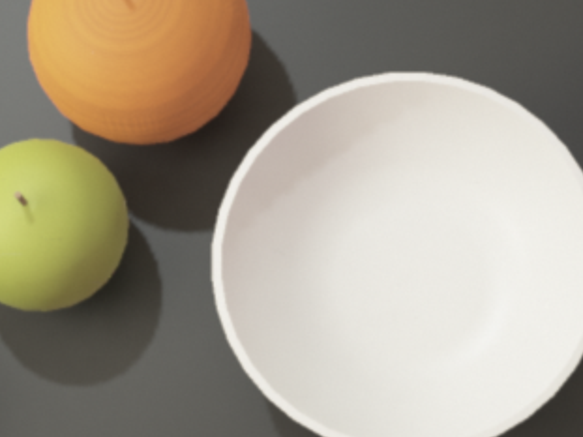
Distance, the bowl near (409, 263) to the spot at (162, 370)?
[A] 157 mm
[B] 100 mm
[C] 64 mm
B
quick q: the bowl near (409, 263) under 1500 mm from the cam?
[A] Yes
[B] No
A
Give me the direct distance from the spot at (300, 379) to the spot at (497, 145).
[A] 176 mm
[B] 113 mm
B
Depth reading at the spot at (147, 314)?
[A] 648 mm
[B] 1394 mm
A
